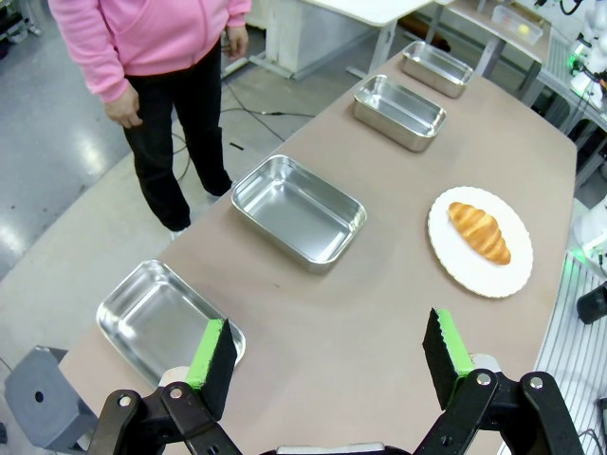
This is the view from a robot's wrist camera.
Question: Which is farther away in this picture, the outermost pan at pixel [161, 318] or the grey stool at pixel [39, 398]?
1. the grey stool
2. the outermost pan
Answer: 1.

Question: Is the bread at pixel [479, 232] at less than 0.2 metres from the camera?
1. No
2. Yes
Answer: 1.

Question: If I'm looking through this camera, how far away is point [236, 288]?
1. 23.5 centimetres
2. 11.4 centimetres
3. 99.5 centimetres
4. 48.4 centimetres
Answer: 4.

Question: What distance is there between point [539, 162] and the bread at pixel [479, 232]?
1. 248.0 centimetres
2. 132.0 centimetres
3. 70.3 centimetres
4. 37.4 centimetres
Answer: 4.

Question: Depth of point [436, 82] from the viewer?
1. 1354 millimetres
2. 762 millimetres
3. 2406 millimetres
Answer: 2.

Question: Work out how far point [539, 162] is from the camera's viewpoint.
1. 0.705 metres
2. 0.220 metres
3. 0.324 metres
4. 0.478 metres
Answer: 1.

